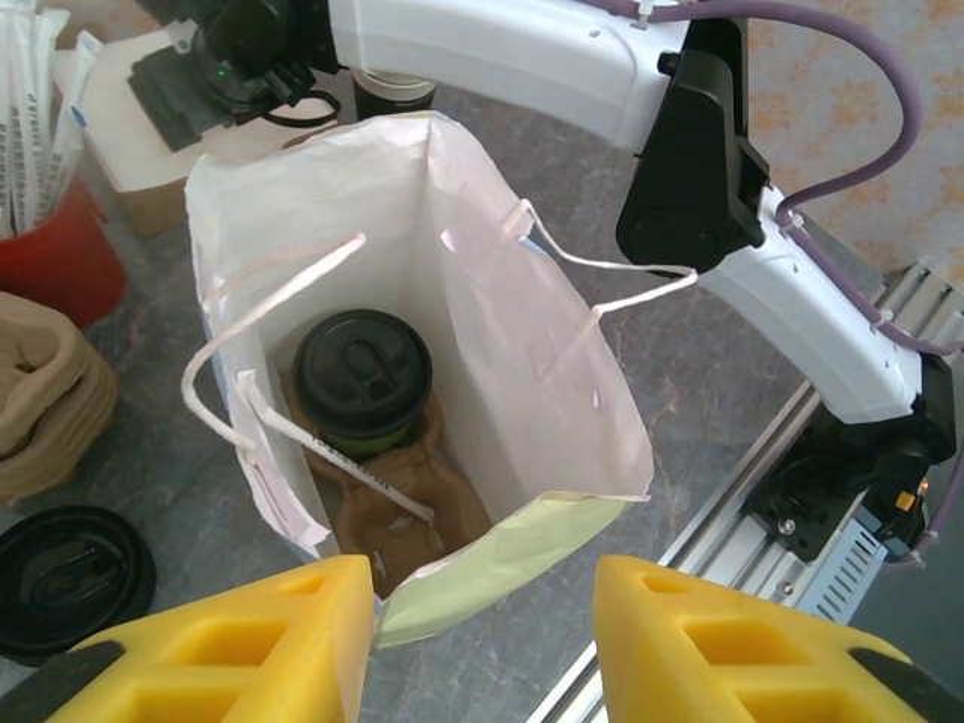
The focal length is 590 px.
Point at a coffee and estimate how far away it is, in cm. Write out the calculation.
Position in the image: (362, 377)
Edge pixels: (300, 403), (429, 358)
Apparent size = √((429 - 300)² + (403 - 358)²) = 137 px
True size ≈ 8.5 cm
Depth = focal length × true size / apparent size = 590 × 8.5 / 137 = 36.6 cm
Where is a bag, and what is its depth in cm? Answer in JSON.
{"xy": [520, 362], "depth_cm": 30.3}
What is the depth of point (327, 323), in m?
0.379
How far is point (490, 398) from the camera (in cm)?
34.0
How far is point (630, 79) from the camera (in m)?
0.280
